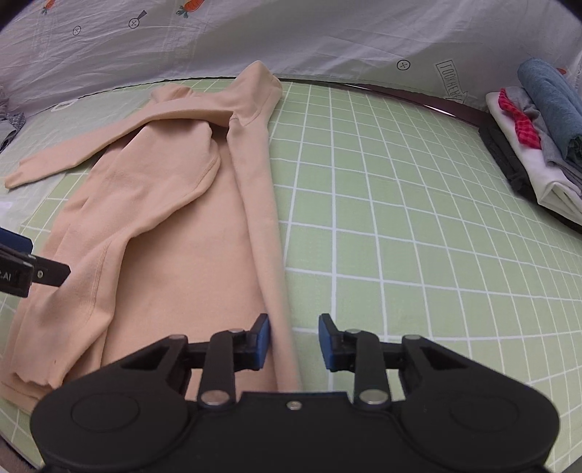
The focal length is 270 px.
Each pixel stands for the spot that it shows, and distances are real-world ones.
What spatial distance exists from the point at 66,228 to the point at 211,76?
0.45 m

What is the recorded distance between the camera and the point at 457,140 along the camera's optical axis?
417 millimetres

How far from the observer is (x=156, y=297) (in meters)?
0.17

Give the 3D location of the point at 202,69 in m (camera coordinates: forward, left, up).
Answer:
(0.462, 0.204, 0.396)

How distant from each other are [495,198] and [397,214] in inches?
8.02

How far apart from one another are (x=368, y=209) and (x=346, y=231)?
0.135 feet

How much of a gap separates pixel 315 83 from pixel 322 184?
357 millimetres

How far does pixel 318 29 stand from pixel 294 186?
1.304 feet

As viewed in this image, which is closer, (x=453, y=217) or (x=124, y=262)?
(x=124, y=262)

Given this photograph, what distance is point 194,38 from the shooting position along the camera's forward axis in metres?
0.40

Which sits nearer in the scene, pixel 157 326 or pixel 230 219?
pixel 157 326

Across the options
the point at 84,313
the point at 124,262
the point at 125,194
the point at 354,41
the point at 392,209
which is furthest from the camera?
the point at 354,41

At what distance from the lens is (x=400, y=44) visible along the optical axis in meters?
0.38

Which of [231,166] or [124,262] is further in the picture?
[231,166]

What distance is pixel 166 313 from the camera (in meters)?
0.17

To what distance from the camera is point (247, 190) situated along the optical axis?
22.8cm

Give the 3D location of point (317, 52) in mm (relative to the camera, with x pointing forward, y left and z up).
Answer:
(433, -41, 399)

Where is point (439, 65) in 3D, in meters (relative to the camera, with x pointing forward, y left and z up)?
(0.391, -0.286, 0.375)

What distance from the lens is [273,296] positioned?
152 millimetres

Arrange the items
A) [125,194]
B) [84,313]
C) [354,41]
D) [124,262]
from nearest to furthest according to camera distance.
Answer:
[84,313] → [124,262] → [125,194] → [354,41]

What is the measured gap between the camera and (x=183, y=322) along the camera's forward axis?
165mm

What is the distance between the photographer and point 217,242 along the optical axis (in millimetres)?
207

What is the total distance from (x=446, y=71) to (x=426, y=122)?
5.26 inches
